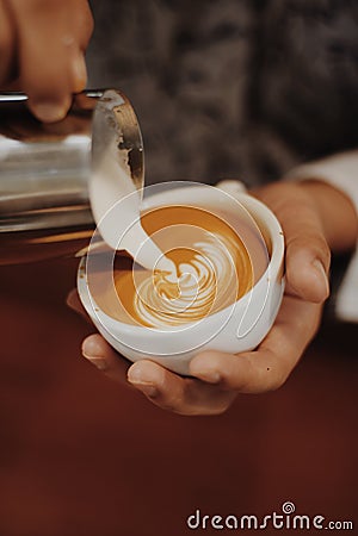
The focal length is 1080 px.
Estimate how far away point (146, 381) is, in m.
0.530
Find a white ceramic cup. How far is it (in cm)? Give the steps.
Pixel: (214, 325)
Edges: (130, 359), (278, 223)
Apparent span = sqrt((278 - 130)**2 + (359 - 223)**2) = 201 px
True span ~ 9.8 cm
Depth = focal length * true span / apparent span = 1080 * 9.8 / 201 = 52.7 cm
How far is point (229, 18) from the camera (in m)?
0.753
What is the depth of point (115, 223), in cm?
54.4
